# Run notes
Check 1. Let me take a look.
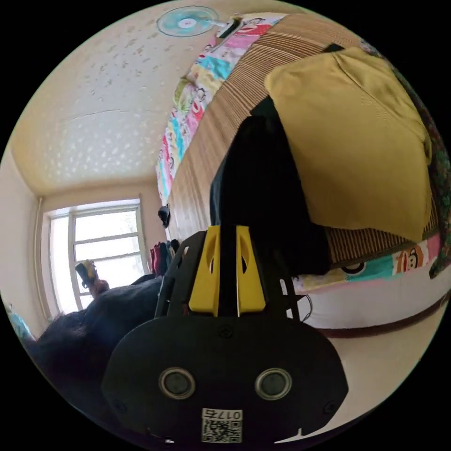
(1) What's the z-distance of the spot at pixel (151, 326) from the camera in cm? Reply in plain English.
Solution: Measured from the camera, the spot at pixel (151, 326) is 4.3 cm away.
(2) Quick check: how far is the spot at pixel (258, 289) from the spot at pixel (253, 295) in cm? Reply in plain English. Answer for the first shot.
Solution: distance from the spot at pixel (258, 289) to the spot at pixel (253, 295) is roughly 0.5 cm
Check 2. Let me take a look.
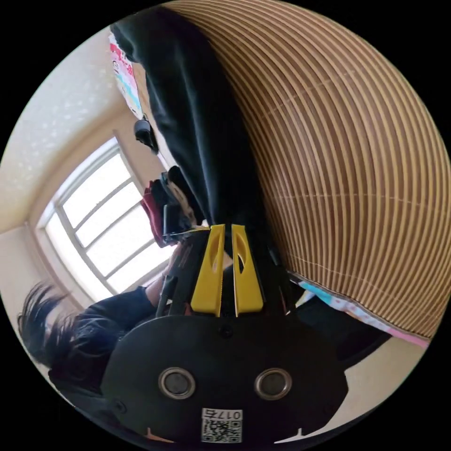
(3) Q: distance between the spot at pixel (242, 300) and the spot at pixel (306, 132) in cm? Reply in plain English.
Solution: The real-world distance between the spot at pixel (242, 300) and the spot at pixel (306, 132) is approximately 12.7 cm.
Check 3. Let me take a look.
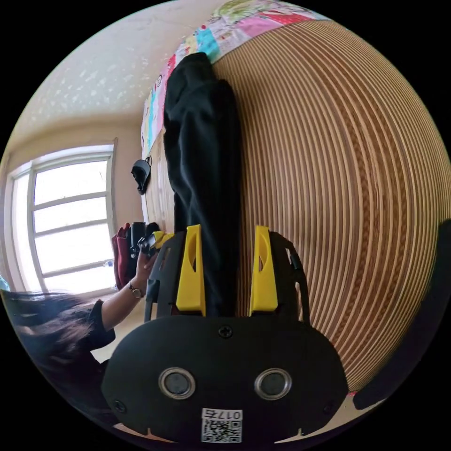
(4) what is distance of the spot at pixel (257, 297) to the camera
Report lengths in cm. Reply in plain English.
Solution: The spot at pixel (257, 297) has a depth from the camera of 6.5 cm.
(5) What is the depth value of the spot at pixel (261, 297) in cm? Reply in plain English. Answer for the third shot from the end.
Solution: The spot at pixel (261, 297) appears at a camera distance of 6.4 cm.
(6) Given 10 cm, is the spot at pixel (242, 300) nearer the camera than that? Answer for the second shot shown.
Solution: yep
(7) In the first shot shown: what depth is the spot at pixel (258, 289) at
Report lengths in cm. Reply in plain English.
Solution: The estimated depth of the spot at pixel (258, 289) from the camera is 6.8 cm.
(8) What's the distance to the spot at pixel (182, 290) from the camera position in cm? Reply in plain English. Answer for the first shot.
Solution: From the lens, the spot at pixel (182, 290) is about 6.6 cm away.
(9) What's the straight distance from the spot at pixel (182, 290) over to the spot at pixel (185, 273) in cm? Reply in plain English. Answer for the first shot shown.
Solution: The direct distance between the spot at pixel (182, 290) and the spot at pixel (185, 273) works out to 1.1 cm.
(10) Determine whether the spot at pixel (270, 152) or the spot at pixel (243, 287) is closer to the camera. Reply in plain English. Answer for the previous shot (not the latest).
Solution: When the spot at pixel (270, 152) and the spot at pixel (243, 287) are compared by distance to the camera, the closer is the spot at pixel (243, 287).
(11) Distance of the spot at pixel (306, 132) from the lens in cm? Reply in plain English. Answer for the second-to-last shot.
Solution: In camera coordinates, the spot at pixel (306, 132) has a depth of 7.6 cm.
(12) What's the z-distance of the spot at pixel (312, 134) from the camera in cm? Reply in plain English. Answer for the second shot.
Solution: The photo places the spot at pixel (312, 134) at a depth of 7.2 cm.
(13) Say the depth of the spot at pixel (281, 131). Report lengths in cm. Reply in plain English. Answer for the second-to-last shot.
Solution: The camera sees the spot at pixel (281, 131) at a depth of 9.3 cm.
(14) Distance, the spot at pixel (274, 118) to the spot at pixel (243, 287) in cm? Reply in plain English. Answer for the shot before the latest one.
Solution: Straight-line distance, the spot at pixel (274, 118) to the spot at pixel (243, 287): 13.8 cm.
